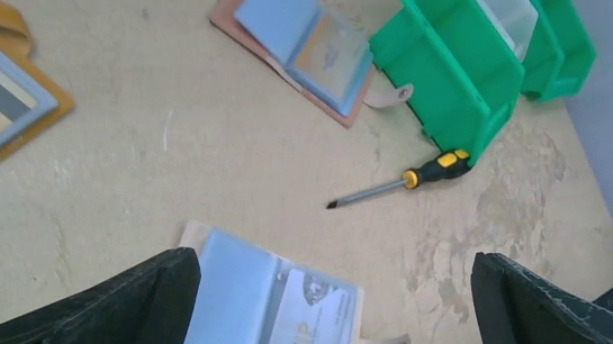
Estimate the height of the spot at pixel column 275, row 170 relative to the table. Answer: It's 0.0 centimeters up.
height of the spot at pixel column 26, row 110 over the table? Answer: Its height is 1.7 centimeters.
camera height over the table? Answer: The camera is at 33.3 centimeters.
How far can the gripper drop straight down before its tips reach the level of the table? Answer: The drop is 21.1 centimeters.
